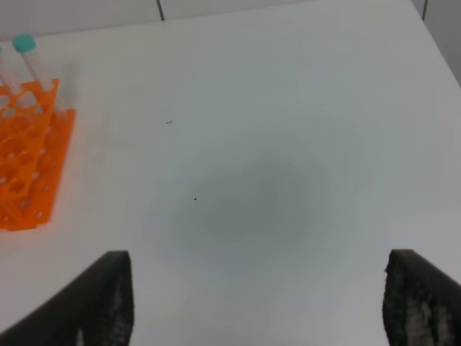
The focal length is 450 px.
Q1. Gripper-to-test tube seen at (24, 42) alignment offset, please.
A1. 8.8 in left / 0.4 in up

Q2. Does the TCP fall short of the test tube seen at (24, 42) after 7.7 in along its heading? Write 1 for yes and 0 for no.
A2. 1

